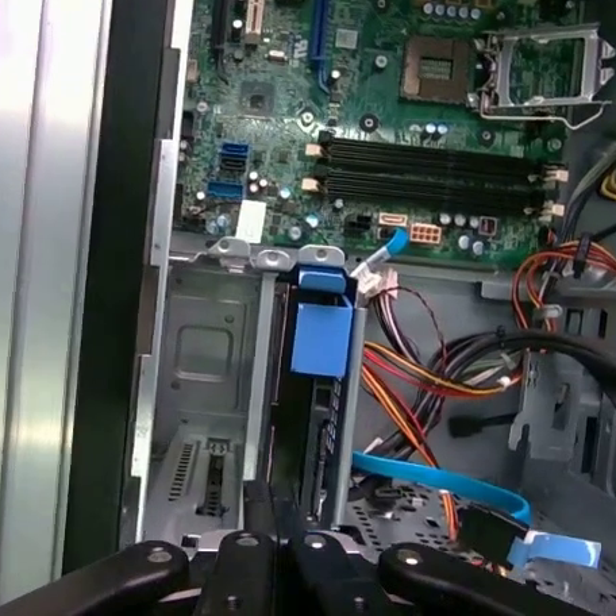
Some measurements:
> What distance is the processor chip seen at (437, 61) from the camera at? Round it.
33 centimeters
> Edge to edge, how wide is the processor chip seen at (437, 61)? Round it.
4 centimeters
